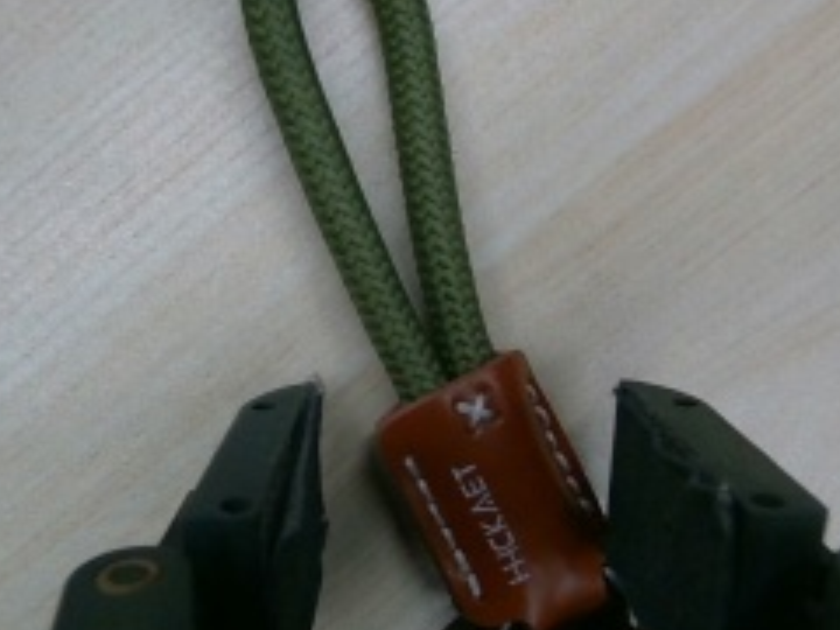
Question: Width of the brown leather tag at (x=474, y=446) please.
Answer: 0.022 m

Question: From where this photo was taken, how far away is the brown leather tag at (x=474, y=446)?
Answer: 0.100 m

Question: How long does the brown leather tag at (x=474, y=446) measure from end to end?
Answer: 0.034 m

